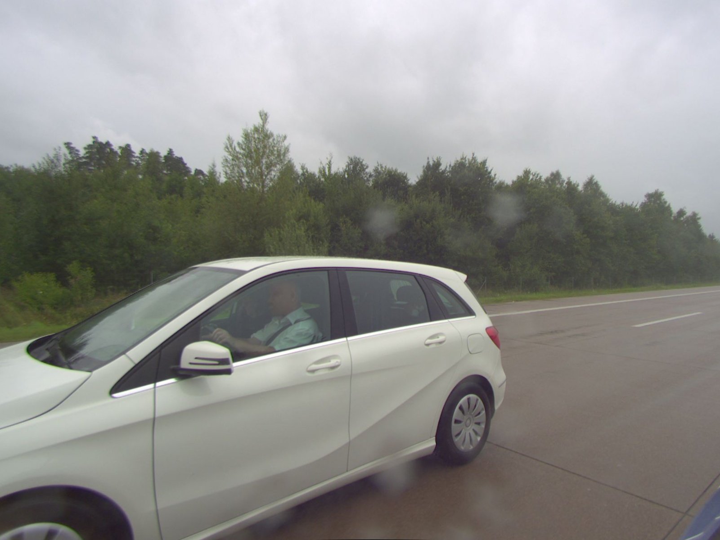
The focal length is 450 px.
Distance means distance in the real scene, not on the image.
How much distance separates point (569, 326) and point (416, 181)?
41066 millimetres

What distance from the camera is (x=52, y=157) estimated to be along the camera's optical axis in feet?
66.4

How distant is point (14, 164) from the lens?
1943 cm

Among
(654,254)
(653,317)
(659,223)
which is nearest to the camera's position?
(653,317)

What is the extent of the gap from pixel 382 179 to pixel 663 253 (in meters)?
49.5

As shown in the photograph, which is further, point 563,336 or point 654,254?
point 654,254

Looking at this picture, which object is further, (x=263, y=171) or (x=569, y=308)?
(x=263, y=171)

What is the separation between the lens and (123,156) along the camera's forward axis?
22.3 meters

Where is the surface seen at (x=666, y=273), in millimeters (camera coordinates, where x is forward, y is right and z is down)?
(74300, 52284, 621)

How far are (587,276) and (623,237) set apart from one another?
16.2 meters

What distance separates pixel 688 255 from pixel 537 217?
40289 mm

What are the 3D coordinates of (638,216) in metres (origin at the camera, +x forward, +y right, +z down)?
(64.08, 40.89, -7.62)

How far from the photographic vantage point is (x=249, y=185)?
24.5 metres

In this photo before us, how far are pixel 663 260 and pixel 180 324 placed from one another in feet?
279

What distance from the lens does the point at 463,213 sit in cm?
4722

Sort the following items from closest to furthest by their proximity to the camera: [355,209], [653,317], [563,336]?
[563,336] < [653,317] < [355,209]

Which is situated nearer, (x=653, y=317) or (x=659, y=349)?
(x=659, y=349)

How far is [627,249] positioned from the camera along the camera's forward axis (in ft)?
196

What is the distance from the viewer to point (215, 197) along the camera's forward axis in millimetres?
25597

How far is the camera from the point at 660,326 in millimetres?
10968

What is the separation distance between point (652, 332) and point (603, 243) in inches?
2119

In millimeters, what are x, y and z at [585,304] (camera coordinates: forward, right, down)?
(17157, 8823, 1318)

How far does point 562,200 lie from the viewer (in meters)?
50.5
